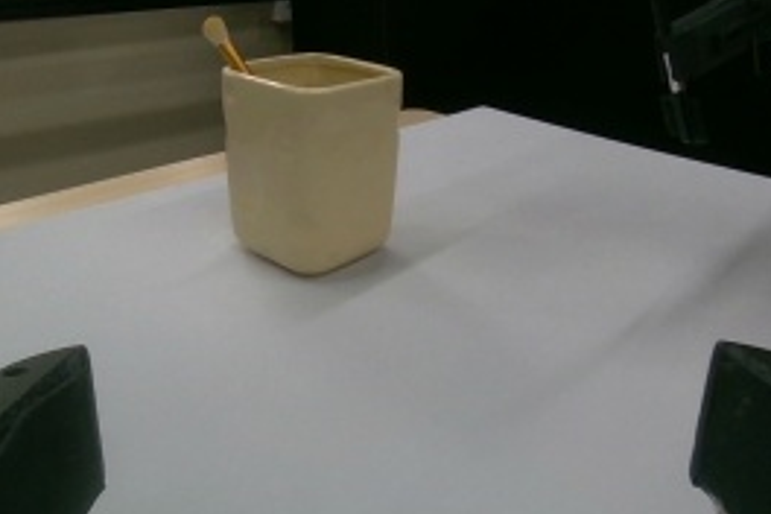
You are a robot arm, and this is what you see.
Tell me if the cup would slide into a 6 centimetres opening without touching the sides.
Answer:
no
